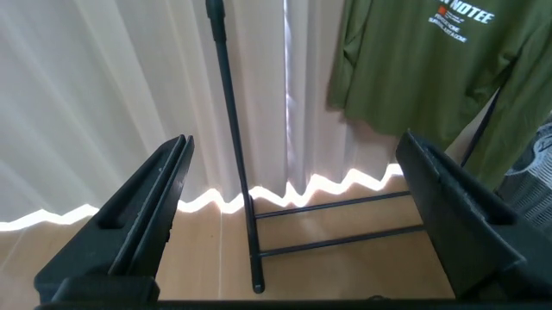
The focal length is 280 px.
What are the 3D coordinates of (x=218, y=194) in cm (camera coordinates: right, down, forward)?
(-21.8, 18.0, 116.8)

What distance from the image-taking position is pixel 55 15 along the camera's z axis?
2.200ft

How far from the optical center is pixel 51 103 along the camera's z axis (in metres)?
0.82

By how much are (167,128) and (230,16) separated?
0.41m

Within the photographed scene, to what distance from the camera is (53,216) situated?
1201 millimetres

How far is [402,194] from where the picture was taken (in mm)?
1142

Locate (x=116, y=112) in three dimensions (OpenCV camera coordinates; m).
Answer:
(-0.495, -0.125, 0.890)

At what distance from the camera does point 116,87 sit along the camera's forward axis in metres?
0.84

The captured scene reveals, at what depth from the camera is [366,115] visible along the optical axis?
2.740 feet

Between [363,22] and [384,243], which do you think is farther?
[384,243]

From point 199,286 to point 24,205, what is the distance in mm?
821

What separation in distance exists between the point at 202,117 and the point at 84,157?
46.3 cm

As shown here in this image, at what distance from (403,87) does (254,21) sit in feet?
1.38

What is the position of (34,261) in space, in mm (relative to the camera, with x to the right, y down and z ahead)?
(-929, 440, 1086)

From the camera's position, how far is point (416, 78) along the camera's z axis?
26.81 inches

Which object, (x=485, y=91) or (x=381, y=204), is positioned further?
(x=381, y=204)

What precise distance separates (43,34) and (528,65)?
3.530ft

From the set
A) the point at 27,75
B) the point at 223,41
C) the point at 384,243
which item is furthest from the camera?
the point at 384,243

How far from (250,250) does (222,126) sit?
1.499 ft

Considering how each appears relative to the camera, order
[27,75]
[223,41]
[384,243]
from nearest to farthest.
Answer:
[223,41] < [27,75] < [384,243]

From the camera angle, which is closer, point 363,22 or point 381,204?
point 363,22

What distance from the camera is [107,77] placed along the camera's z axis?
0.81m

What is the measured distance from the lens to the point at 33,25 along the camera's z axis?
0.67 m
